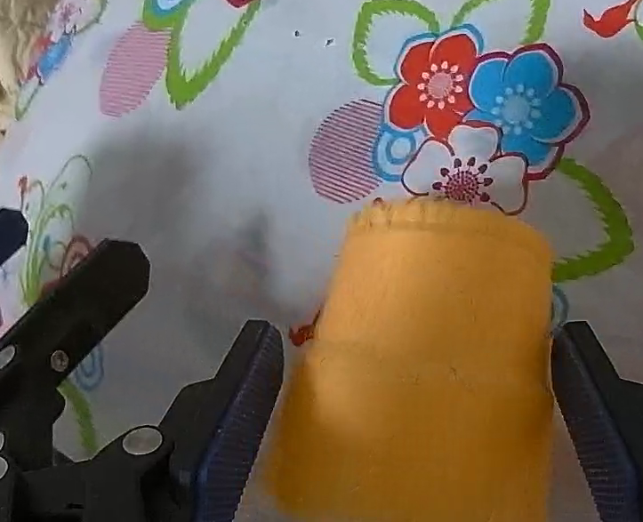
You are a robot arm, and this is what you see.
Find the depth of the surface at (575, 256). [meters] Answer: About 0.144 m.
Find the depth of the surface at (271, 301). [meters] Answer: About 0.196 m.
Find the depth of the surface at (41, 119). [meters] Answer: About 0.322 m.
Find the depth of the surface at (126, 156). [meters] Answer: About 0.259 m.
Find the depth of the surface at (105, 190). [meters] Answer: About 0.263 m.
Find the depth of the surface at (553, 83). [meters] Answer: About 0.155 m.
